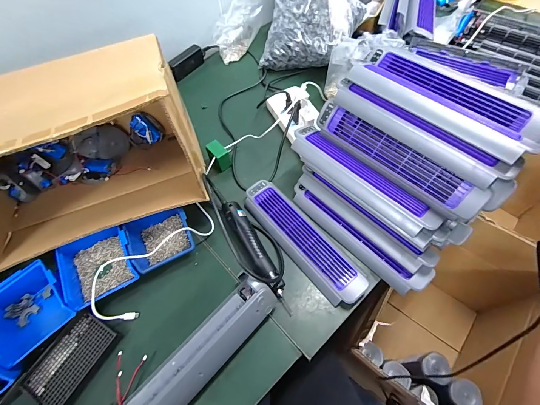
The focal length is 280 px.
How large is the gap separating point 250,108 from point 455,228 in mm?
558

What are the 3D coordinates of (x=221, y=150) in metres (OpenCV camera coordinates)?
(-0.111, -0.119, 0.656)

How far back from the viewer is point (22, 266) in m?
0.517

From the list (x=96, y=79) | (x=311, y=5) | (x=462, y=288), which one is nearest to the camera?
(x=96, y=79)

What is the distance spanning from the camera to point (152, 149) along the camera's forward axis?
70.0 cm

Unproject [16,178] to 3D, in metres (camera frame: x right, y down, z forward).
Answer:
(-0.528, -0.049, 0.594)

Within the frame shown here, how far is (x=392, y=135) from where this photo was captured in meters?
0.483

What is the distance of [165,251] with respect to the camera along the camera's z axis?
0.576 m

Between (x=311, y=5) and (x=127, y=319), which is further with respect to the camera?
(x=311, y=5)

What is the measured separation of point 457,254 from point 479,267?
0.240 feet

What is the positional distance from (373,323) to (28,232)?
2.565 feet

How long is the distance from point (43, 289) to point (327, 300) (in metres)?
0.546

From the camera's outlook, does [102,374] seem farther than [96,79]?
No

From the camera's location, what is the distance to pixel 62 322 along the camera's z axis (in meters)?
0.481

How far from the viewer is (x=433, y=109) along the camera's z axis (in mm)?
441

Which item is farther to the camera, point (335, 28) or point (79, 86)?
point (335, 28)

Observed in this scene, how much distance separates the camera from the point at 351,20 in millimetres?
779

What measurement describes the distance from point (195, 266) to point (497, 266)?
3.163ft

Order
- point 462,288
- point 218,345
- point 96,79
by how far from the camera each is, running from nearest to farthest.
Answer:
point 218,345, point 96,79, point 462,288

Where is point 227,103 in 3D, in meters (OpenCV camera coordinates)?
(-0.120, -0.278, 0.802)

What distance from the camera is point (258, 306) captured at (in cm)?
45.0

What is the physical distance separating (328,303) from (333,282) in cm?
4.2

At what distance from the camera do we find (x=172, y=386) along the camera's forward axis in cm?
39.6
